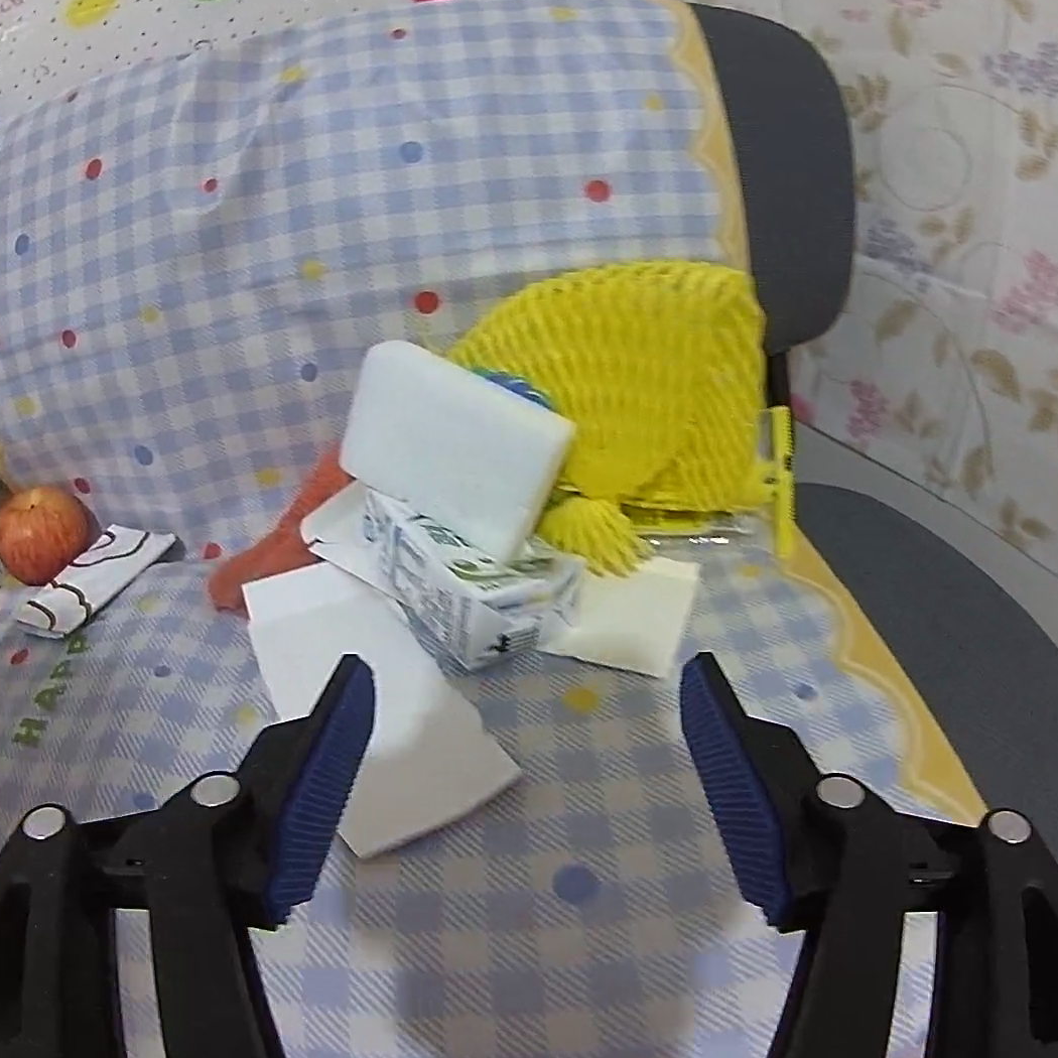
What does the white foam block at (435,437) measure across (cm)? Number only. 7.1
Roughly how long would you say the white foam block at (435,437) is (cm)? Number only. 10.2
Checking: how far is the apple at (43,528) from the white foam block at (435,437) (cm)? Number only. 31.3
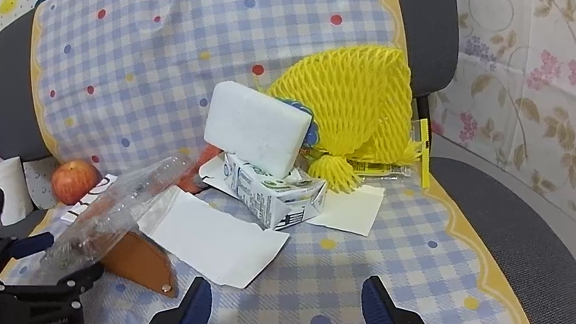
Checking: how far is the white paper sheet at (227,250) from the white foam block at (252,125) (cm)? Number only. 12.6
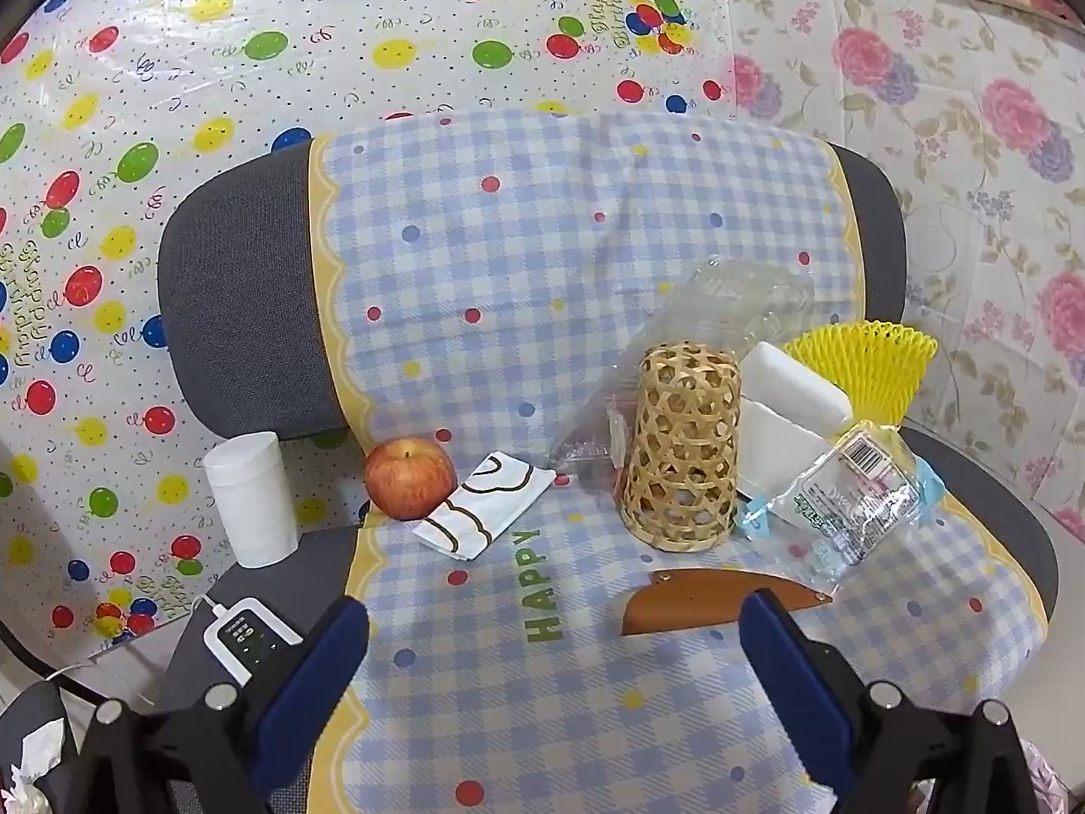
Checking: how far is the white foam block at (777,449) from the woven basket at (681,472) (cm)? Number only. 9.9
